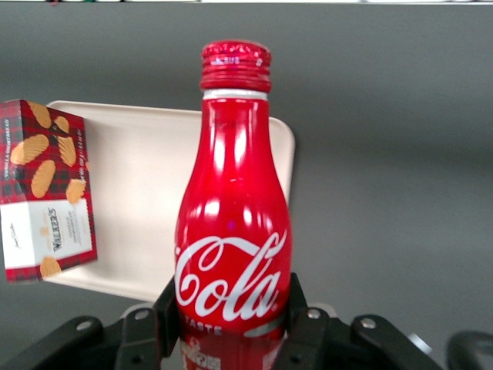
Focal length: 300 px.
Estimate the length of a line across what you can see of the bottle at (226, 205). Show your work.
True span ≈ 4.2 cm
Endpoints: (181, 205), (286, 205)
Span in the image = 286 − 181 = 105 px
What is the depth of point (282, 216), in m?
0.118
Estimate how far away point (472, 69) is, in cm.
36.7
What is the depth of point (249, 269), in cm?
11.0
